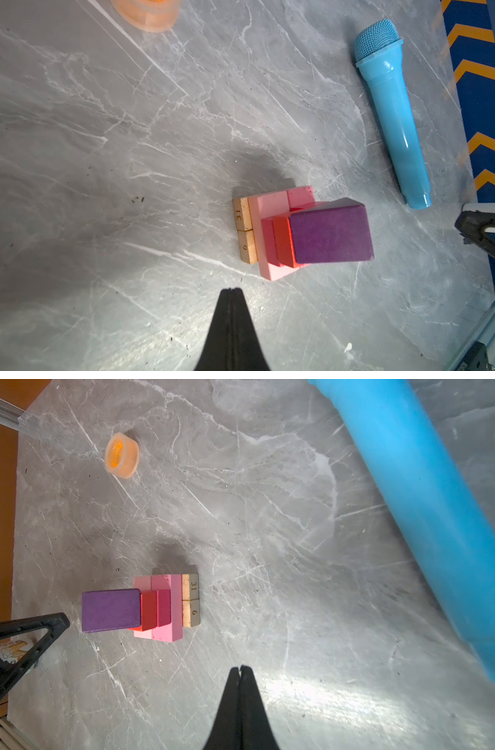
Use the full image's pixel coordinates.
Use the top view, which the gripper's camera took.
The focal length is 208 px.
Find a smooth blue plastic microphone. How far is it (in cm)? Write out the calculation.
Position in the image: (391, 113)
Endpoints: (373, 24), (408, 204)
Size in the image = sqrt((408 - 373)^2 + (204 - 24)^2) = 183 px
Real size ≈ 22.6 cm
Depth = focal length * real size / size in the image = 208 * 22.6 / 183 = 25.7 cm
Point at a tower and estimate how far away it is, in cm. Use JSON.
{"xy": [295, 231], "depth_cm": 12.5}
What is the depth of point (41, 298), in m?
0.119
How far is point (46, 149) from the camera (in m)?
0.126
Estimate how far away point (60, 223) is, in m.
0.126
